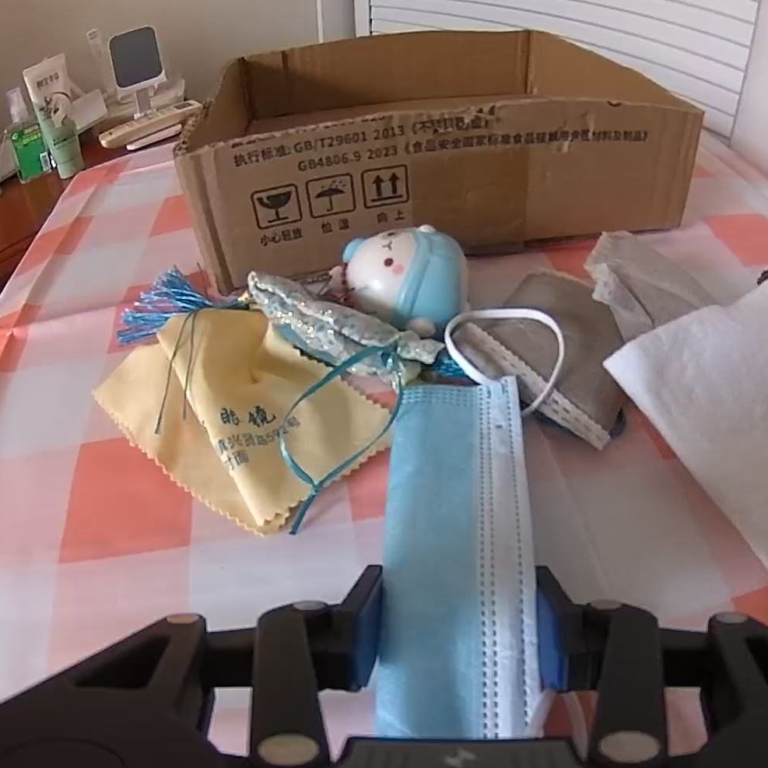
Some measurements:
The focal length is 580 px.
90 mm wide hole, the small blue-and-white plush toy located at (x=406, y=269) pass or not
Yes
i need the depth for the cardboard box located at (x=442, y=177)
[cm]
24.2
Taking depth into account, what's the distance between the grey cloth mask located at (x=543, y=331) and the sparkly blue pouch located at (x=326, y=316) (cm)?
8.0
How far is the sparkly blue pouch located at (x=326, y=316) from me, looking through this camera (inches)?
7.6
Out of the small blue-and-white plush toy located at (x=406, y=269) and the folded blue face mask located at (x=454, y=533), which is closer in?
folded blue face mask
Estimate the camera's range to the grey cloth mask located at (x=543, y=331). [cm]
21.4
